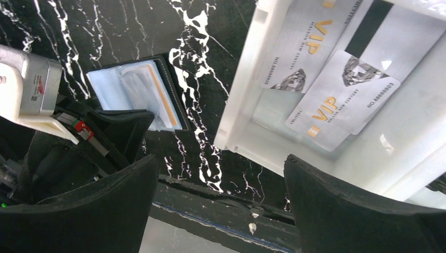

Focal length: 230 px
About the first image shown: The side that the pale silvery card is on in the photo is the right.
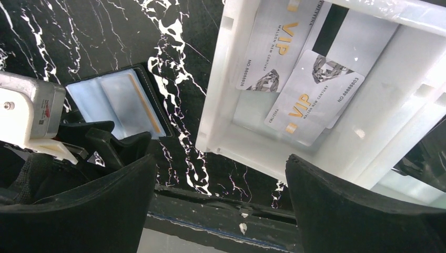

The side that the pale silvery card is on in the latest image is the right.
